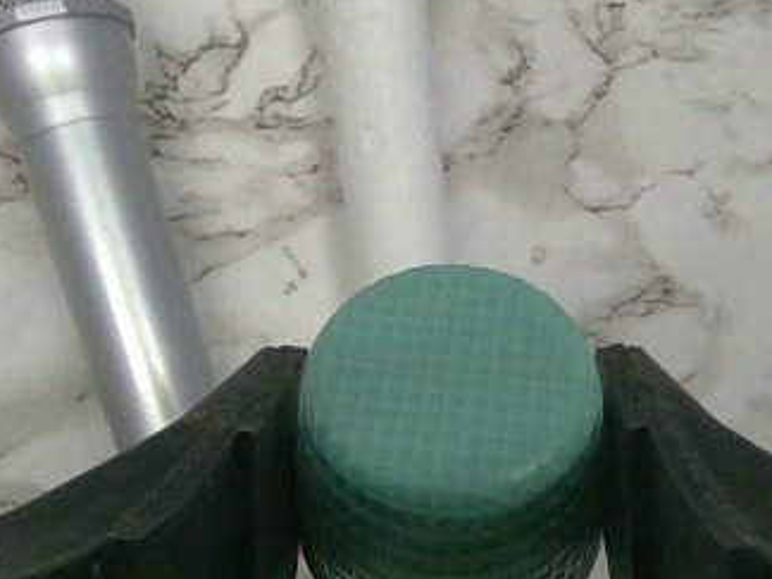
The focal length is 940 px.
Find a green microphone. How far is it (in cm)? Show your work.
Location: (449, 396)
Edges: (304, 533), (597, 543)
Size in pixels = √((597 − 304)² + (543 − 533)²) = 293 px
Actual size ≈ 3.8 cm
Depth = focal length × actual size ÷ size in pixels = 940 × 3.8 ÷ 293 = 12.2 cm
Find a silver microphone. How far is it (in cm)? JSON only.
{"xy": [46, 32], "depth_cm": 26.2}
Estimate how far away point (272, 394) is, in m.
0.118
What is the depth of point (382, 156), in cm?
29.6
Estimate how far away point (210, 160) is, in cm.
31.2
